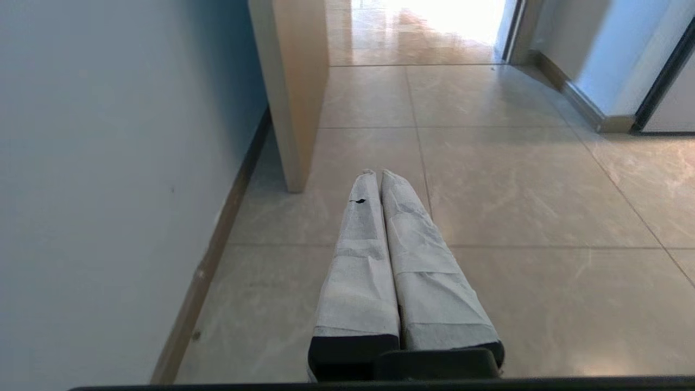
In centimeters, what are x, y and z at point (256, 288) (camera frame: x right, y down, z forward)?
(-23.0, 22.1, 89.1)

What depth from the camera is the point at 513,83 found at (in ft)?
5.472

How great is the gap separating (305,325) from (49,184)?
55.0 centimetres

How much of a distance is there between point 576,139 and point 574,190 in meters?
0.310

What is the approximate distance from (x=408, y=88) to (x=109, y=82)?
4.383 ft

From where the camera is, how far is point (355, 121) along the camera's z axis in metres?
1.460

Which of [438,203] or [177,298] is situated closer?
[177,298]

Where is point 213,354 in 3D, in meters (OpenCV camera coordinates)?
(-0.294, 0.336, 0.770)

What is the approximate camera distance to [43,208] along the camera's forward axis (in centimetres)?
44.1

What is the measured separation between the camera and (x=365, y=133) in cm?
139.5

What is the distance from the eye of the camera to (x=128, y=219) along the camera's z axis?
607 mm

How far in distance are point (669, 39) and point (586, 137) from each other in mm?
362

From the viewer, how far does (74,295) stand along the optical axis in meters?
0.487

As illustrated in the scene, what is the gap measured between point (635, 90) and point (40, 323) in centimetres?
168.4

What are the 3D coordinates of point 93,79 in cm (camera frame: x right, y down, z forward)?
(-37.9, -18.1, 52.3)

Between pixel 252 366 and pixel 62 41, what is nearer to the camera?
pixel 62 41

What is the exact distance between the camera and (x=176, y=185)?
764 millimetres

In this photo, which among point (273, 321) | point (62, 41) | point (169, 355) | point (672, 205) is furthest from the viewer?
point (672, 205)

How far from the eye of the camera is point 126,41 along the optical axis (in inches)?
23.55

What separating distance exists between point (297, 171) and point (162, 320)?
547 mm

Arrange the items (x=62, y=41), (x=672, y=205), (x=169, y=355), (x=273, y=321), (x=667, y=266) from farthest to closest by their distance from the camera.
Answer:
1. (x=672, y=205)
2. (x=667, y=266)
3. (x=273, y=321)
4. (x=169, y=355)
5. (x=62, y=41)

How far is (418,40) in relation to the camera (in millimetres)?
2119

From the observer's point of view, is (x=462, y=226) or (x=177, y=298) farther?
(x=462, y=226)
